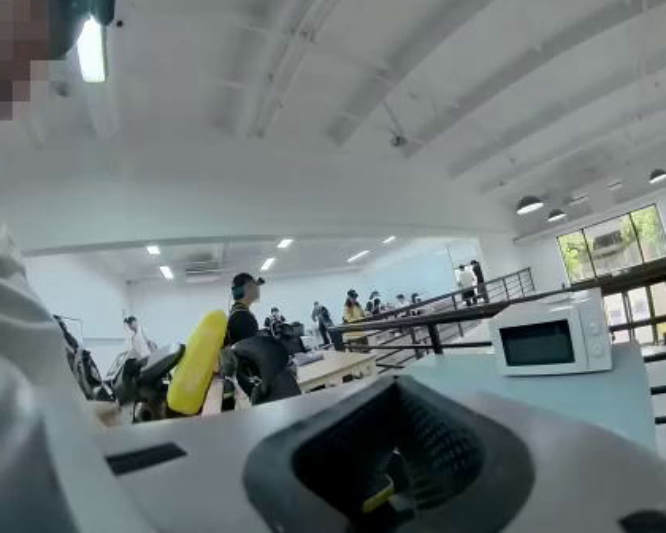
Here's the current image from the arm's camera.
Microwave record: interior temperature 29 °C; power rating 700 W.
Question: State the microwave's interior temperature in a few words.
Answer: 29 °C

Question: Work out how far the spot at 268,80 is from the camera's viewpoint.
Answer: The spot at 268,80 has a depth from the camera of 195 cm.

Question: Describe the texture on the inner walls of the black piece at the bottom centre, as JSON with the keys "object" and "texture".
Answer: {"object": "black piece at the bottom centre", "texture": "grid of small raised bumps"}

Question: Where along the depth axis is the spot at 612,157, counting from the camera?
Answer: The camera sees the spot at 612,157 at a depth of 304 cm.

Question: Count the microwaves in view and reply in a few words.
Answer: One microwave.

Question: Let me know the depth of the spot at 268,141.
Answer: Along the camera's viewing axis, the spot at 268,141 is 291 cm out.

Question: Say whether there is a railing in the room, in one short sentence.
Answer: Yes, there is a dark railing in the room.

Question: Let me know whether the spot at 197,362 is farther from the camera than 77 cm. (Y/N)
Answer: N

